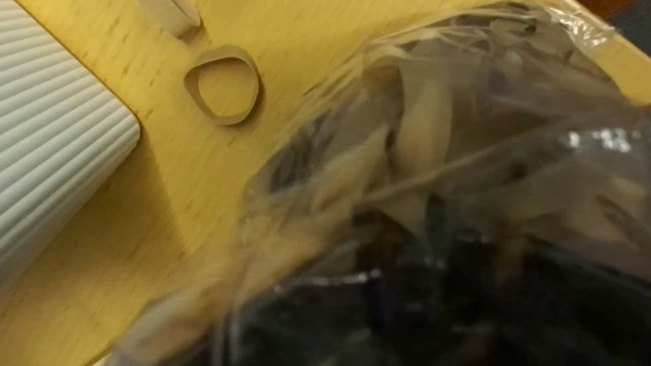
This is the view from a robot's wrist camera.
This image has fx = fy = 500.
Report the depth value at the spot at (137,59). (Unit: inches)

11.2 inches.

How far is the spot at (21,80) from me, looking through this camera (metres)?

0.235 metres.

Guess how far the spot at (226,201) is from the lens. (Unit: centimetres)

31.7 centimetres.

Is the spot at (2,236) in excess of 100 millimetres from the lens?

Yes.

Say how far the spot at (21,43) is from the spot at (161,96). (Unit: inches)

2.9 inches.

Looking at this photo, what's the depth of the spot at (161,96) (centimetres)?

29.2 centimetres.

